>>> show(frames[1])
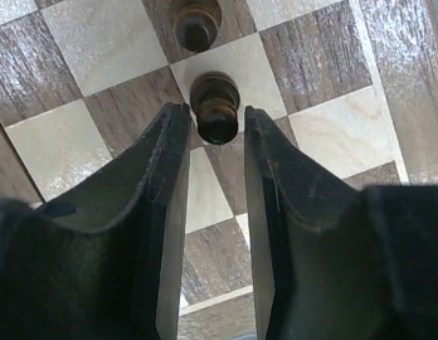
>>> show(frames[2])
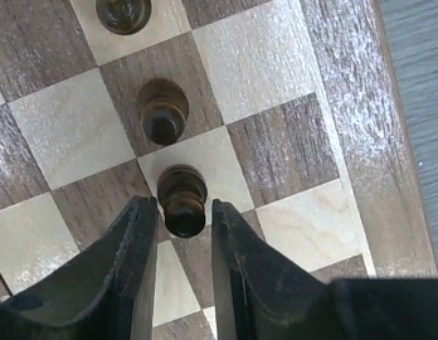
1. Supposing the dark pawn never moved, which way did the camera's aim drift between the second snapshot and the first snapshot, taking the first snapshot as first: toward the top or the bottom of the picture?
the top
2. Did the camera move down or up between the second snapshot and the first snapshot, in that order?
down
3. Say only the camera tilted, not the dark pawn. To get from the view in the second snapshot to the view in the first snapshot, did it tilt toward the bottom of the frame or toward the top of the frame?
toward the bottom of the frame
